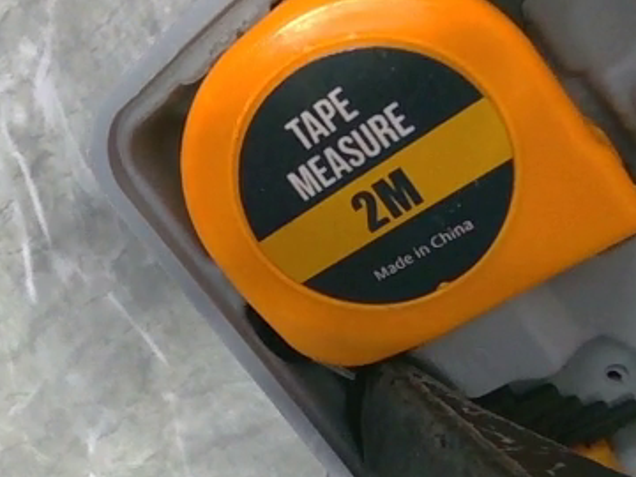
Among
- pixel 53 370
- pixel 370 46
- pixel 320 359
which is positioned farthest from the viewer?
pixel 53 370

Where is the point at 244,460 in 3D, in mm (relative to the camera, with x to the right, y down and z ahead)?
(-17, 51, 175)

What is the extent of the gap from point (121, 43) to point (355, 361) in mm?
75

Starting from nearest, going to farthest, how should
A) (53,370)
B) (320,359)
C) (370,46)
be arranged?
(370,46)
(320,359)
(53,370)

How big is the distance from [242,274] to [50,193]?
60 millimetres

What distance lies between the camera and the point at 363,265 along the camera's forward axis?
4.72 inches

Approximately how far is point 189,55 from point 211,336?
6.5 centimetres

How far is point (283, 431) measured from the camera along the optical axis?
0.559 feet

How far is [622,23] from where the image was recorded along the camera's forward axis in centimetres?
12.1

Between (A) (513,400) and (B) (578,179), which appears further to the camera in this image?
(A) (513,400)

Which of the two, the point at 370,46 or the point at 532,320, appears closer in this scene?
the point at 370,46

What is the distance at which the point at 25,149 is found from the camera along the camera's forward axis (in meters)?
0.156

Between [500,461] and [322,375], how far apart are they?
52 mm

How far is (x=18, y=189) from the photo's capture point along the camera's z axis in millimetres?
159

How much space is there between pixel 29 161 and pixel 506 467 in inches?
4.47

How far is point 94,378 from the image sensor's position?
17.4 centimetres

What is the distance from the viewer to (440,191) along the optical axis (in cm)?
11.6

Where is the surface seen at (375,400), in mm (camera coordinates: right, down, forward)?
(10, 29, 137)

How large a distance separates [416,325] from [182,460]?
8.2cm

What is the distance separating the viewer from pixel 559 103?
0.113 meters

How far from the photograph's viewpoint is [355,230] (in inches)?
4.64

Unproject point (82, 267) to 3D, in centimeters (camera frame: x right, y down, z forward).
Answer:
(-5.2, 0.6, 16.4)
